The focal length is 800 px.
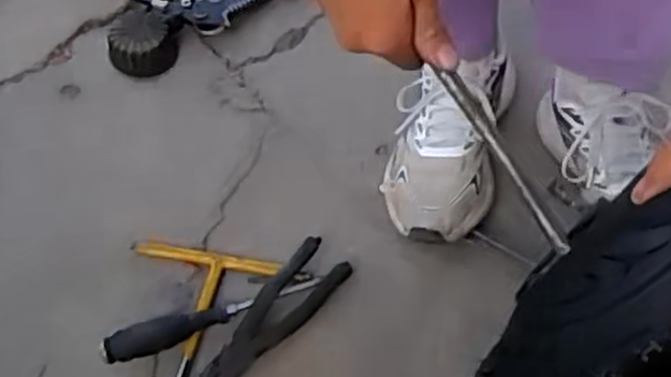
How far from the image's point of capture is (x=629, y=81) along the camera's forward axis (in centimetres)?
66.6

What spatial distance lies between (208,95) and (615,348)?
613 millimetres

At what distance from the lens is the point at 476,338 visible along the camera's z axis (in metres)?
0.723

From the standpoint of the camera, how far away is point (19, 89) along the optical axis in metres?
0.940

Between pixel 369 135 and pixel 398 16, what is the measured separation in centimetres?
40.2

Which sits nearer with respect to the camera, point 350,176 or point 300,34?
point 350,176

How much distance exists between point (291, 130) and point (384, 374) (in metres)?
0.296

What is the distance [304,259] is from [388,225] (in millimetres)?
95

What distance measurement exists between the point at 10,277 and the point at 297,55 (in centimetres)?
38.6

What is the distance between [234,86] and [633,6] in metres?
0.444

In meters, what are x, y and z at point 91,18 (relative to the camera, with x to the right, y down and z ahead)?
(-0.286, -0.197, 0.997)

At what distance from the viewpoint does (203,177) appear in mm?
856

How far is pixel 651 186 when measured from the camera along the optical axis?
40.0cm

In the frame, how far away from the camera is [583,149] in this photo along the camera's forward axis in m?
0.718

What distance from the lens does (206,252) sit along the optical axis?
0.799 meters

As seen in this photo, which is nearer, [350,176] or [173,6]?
[350,176]

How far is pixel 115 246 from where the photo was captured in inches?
32.28

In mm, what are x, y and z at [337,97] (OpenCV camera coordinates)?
(4, -98, 891)

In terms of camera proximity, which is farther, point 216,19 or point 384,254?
point 216,19

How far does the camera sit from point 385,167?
83.0 cm

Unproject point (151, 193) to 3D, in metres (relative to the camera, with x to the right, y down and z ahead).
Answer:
(-0.188, 0.007, 0.850)
